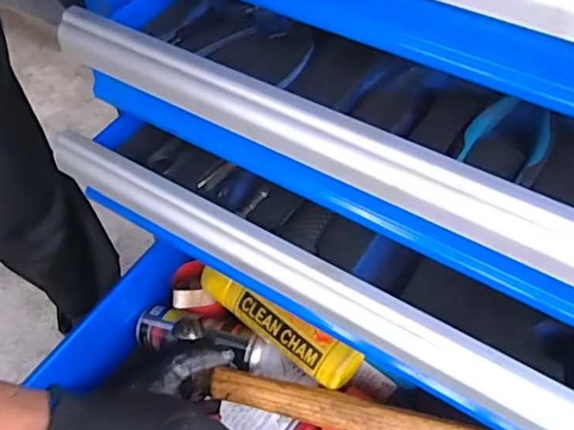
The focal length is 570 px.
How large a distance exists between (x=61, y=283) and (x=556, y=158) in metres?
0.746

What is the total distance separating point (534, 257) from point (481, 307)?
0.320 feet

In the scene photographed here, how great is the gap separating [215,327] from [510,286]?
1.098ft

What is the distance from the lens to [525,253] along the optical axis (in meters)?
0.284

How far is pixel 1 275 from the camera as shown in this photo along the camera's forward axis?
3.571 ft

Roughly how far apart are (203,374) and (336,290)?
255mm

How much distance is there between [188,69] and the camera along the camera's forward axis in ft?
1.132

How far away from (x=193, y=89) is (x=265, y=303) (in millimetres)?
248

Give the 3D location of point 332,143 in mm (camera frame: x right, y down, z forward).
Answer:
(23, -38, 318)

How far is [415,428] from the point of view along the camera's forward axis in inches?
18.68

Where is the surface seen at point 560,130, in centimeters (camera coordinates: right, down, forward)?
(16.0, -4.8, 35.6)

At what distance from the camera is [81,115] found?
54.74 inches

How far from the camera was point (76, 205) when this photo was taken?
774 mm

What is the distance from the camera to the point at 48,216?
2.222ft

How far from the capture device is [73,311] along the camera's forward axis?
34.82 inches

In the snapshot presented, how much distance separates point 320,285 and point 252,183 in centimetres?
12.9

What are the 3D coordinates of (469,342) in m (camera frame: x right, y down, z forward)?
(0.099, 0.071, 0.316)

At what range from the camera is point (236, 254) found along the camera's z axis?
0.368m
